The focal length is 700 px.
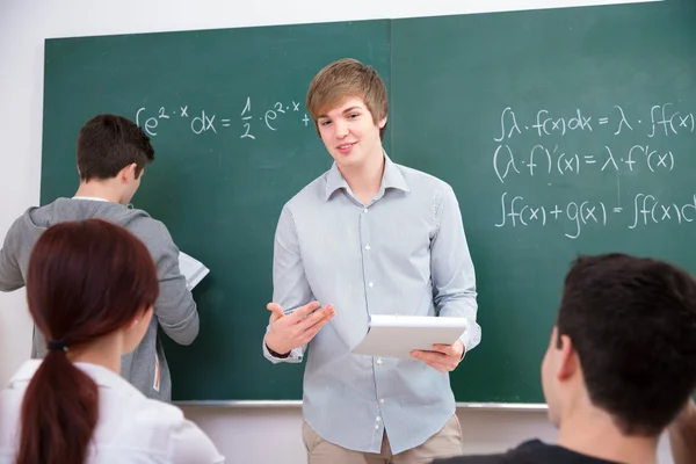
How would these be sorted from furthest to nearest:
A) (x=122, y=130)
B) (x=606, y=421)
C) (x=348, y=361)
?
(x=122, y=130), (x=348, y=361), (x=606, y=421)

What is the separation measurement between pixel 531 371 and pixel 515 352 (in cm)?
10

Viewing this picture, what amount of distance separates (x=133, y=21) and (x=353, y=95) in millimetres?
1460

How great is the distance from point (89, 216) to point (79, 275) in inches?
51.5

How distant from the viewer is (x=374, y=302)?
90.5 inches

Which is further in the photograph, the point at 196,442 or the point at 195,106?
the point at 195,106

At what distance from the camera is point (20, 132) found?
10.7ft

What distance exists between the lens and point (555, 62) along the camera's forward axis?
9.39 feet

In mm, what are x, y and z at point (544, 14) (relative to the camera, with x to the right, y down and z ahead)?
(804, -889, 2877)

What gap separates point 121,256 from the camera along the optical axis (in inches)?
51.8

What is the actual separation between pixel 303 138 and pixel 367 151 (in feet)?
2.38

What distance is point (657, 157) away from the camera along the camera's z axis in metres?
2.78

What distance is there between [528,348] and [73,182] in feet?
6.87

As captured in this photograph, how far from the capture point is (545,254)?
9.27 ft

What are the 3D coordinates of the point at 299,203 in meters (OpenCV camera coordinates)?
(-0.17, -0.10, 2.43)

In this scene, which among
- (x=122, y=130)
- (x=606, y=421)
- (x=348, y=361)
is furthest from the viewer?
(x=122, y=130)

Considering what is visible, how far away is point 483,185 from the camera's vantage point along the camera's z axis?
2.87 metres

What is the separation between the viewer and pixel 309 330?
6.74ft

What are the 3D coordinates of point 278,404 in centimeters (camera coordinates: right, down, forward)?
(-29, 73, 297)

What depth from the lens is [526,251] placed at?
2.84m

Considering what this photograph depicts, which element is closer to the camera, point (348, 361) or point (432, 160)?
point (348, 361)

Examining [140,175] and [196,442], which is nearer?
[196,442]

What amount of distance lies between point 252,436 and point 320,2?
6.31ft
